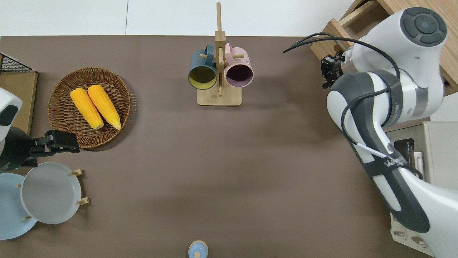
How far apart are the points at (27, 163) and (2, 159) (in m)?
0.151
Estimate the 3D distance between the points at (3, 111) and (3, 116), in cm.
0.7
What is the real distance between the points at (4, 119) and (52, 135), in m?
0.086
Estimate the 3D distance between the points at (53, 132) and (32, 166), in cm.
14.1
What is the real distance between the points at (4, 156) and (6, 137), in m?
0.028
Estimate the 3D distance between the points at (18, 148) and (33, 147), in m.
0.030
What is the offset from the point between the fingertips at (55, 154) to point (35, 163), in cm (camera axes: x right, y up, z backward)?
-3.8, -1.7, 0.6
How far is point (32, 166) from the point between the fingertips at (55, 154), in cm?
4.5
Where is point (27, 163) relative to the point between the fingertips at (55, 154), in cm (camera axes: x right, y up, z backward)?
-3.8, -1.4, 2.7
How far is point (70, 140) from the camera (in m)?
0.472
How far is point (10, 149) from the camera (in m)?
0.371
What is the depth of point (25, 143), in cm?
39.8
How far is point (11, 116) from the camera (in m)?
0.351
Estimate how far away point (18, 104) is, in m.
0.354
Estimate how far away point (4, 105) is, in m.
0.339
